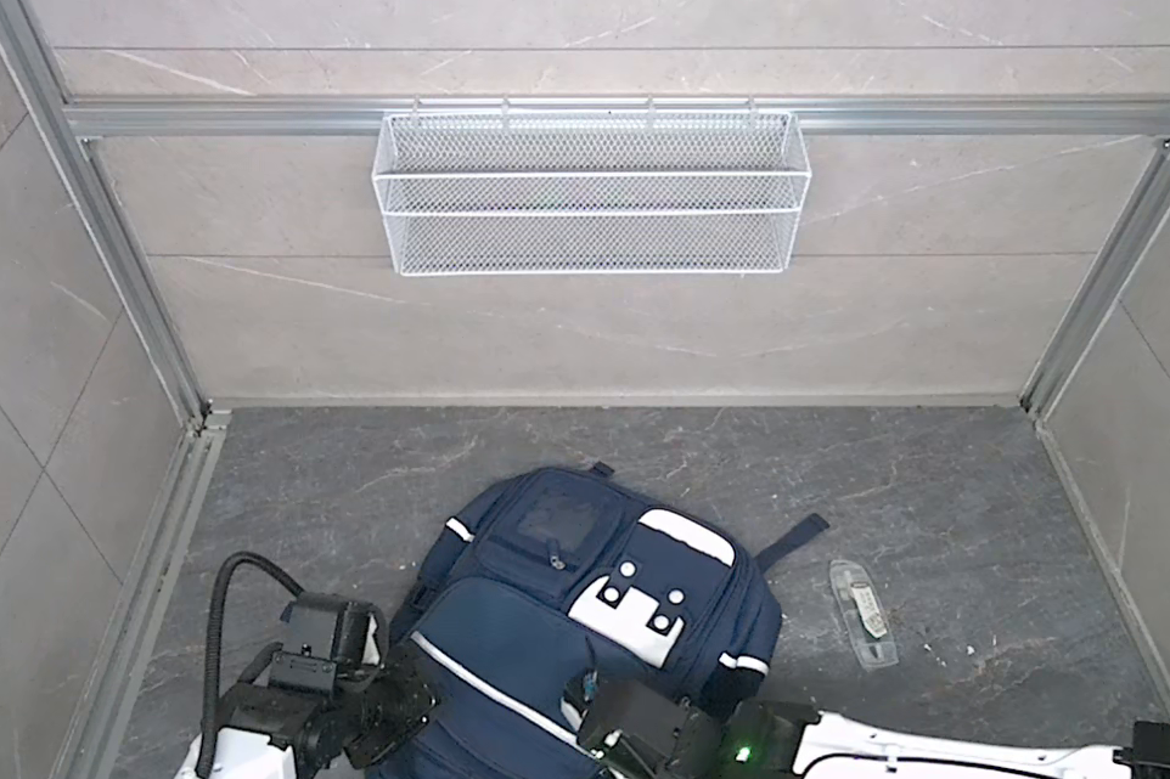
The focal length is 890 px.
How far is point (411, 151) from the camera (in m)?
0.947
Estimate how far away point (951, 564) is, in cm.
107.2
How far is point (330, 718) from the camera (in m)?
0.623
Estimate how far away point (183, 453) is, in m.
1.246
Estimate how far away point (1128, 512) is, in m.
1.107
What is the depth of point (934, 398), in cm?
127.0
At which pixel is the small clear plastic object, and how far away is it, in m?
(859, 602), 1.011 m
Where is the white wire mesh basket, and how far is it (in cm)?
(477, 203), 102.3 cm
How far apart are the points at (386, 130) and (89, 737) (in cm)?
72.9
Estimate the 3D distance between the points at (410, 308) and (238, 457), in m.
0.303
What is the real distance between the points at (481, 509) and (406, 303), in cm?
29.7
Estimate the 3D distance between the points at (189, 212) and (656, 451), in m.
0.640
